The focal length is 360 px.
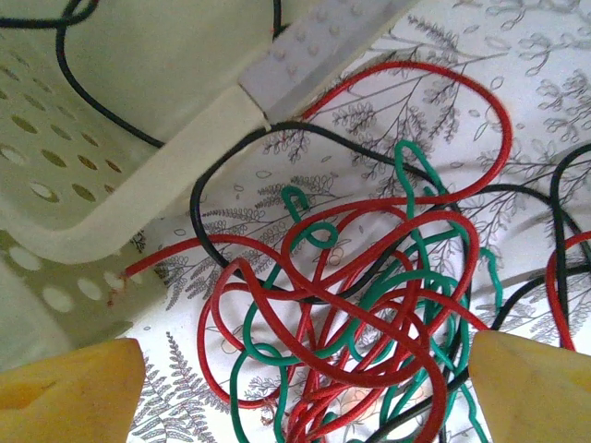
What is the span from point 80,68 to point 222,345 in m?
0.145

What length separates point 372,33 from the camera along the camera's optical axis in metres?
0.085

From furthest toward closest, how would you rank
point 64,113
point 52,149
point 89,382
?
1. point 64,113
2. point 52,149
3. point 89,382

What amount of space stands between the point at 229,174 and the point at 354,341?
0.094 meters

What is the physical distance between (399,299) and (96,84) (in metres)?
0.169

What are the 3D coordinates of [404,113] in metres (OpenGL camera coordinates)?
(0.047, 0.049, -0.161)

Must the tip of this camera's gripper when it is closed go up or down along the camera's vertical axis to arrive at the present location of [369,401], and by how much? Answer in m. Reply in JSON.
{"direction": "down", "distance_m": 0.042}

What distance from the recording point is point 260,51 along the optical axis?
161 mm

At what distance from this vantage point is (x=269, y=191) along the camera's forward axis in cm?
16.6

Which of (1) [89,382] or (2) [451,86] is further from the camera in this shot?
(2) [451,86]

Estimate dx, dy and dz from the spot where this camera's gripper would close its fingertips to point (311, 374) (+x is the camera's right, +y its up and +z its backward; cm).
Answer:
(0.4, -3.4, -6.6)

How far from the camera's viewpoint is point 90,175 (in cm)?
12.7

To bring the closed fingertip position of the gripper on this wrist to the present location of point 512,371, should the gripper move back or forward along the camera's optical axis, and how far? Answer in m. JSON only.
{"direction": "back", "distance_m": 0.020}

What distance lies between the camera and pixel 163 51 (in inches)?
6.42

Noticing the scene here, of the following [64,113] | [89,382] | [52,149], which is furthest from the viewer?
[64,113]

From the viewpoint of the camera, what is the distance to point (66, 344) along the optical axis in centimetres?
8.7

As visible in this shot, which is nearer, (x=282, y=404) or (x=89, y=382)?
(x=89, y=382)

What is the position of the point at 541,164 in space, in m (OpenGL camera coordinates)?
(0.108, 0.025, -0.158)

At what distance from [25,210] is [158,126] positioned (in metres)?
0.087

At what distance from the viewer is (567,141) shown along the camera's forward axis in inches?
6.18

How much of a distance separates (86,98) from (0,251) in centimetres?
10.1

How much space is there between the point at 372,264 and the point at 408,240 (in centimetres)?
2.1

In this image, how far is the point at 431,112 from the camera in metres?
0.160

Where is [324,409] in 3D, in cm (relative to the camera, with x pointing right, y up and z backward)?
(1.2, -8.4, -16.0)

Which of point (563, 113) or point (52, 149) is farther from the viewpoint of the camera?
point (563, 113)

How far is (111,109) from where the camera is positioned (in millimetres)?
165

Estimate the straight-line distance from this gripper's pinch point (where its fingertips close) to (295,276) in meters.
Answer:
0.036
